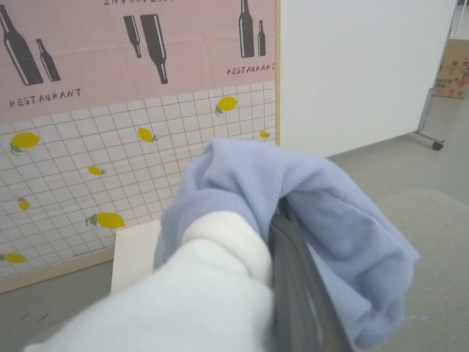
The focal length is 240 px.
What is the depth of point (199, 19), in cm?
65.9
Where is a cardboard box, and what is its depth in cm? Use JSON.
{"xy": [462, 53], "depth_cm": 211.8}
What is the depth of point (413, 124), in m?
1.559
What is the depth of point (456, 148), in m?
1.538
